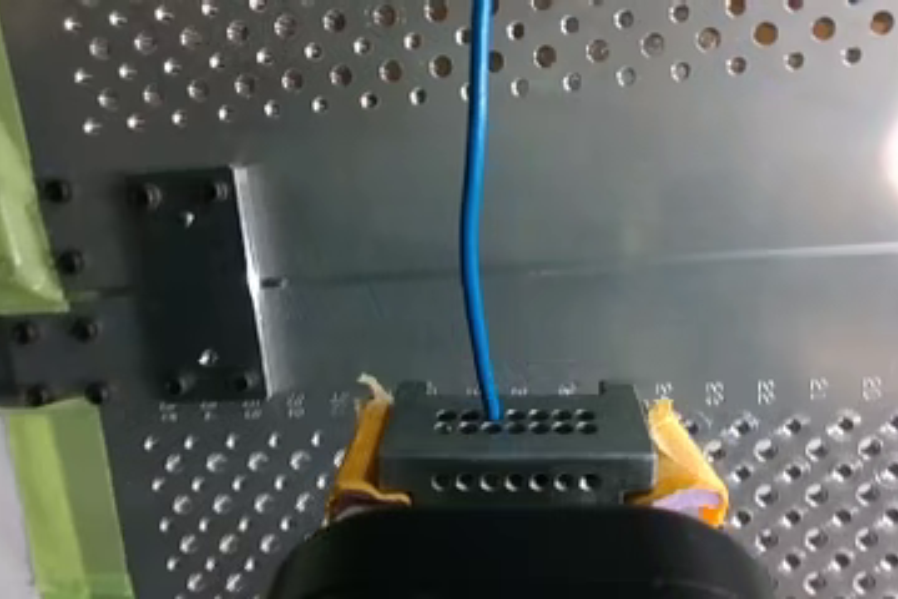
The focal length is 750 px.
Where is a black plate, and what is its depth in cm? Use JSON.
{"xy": [200, 293], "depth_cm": 32.1}
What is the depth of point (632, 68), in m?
0.281
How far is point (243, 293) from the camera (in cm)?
31.8
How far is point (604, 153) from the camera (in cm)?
29.0
